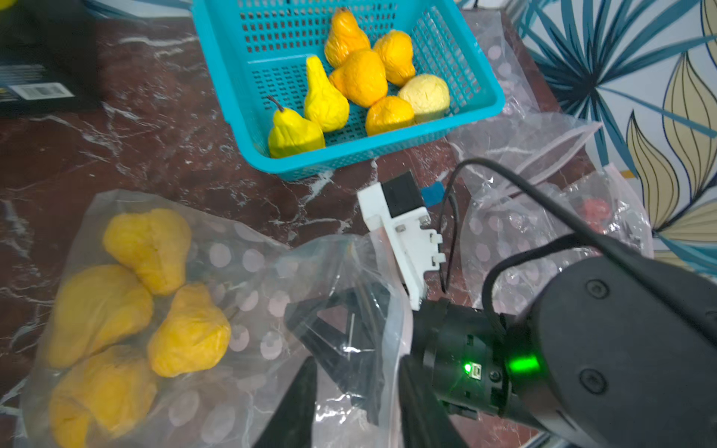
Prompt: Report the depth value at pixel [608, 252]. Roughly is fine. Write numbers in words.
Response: Nine centimetres

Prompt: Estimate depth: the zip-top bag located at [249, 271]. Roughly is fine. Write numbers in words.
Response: Thirty-one centimetres

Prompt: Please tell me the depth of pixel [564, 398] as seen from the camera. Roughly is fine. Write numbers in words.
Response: Eight centimetres

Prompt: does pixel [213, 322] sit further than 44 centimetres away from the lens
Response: No

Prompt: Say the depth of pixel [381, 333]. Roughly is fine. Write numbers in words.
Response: Fifteen centimetres

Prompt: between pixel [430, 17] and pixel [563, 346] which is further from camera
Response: Pixel [430, 17]

